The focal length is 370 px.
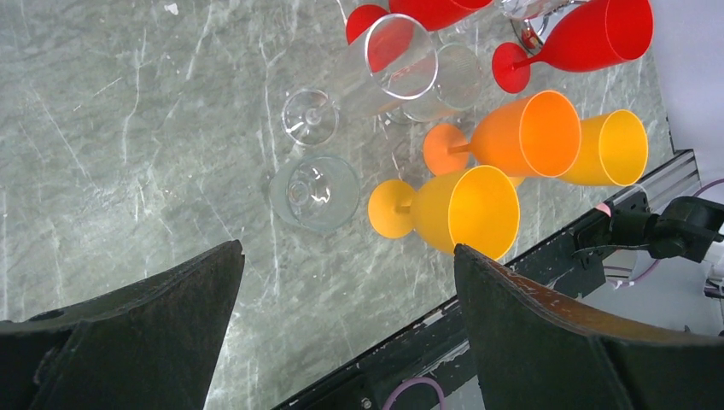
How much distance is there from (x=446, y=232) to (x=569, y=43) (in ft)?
0.954

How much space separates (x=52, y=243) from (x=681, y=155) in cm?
102.1

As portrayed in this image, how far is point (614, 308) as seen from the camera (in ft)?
2.152

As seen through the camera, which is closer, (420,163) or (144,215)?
(144,215)

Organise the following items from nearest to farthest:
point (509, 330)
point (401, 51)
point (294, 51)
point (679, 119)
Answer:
point (509, 330), point (401, 51), point (294, 51), point (679, 119)

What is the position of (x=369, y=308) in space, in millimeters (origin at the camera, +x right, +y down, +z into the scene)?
(10, 127, 463)

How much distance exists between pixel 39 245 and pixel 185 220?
12.2 cm

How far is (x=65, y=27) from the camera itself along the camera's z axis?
1.085 ft

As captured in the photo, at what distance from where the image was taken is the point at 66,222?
0.335 meters

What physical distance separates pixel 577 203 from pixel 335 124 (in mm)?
441

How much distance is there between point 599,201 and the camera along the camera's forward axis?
0.636m

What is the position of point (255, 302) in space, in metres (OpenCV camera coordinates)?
(-0.116, 0.105, 0.406)

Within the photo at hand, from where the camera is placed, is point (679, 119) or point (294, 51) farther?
point (679, 119)

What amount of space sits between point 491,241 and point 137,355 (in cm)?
31.9

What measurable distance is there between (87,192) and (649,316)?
91.3cm

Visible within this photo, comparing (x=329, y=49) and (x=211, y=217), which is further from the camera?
(x=329, y=49)

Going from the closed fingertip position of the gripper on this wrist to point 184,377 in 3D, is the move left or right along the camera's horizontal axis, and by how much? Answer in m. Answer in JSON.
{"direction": "left", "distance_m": 0.043}

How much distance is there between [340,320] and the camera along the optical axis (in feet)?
1.469

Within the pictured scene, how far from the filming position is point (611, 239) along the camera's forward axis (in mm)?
620

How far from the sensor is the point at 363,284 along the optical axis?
0.458 meters

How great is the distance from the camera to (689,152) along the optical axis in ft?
2.446

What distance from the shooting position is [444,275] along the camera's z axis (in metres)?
0.507

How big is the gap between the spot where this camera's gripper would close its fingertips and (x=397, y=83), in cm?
16.4

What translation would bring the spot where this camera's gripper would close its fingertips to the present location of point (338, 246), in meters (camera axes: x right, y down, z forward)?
(-0.021, 0.029, 0.294)

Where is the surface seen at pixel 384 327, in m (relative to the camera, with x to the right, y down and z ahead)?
(0.030, 0.154, 0.473)

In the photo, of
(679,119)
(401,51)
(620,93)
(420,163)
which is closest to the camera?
(401,51)

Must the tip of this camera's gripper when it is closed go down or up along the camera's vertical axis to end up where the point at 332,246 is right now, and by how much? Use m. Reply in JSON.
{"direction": "down", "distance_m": 0.029}
